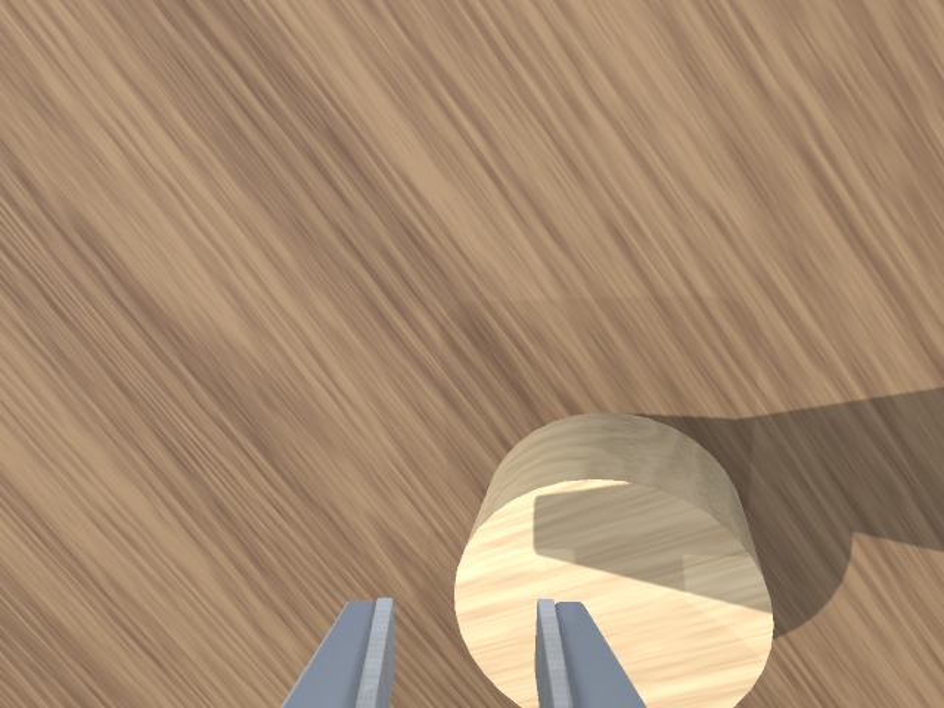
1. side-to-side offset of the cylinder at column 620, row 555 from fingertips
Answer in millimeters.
27 millimeters to the right
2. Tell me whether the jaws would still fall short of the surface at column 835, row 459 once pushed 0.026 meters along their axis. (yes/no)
yes
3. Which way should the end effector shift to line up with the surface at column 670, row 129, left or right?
right
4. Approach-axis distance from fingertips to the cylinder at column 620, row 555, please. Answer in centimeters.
2.3 centimeters
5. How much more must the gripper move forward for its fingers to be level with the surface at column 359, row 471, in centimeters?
6.5 centimeters
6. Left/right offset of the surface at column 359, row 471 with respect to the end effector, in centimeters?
2.6 centimeters to the left
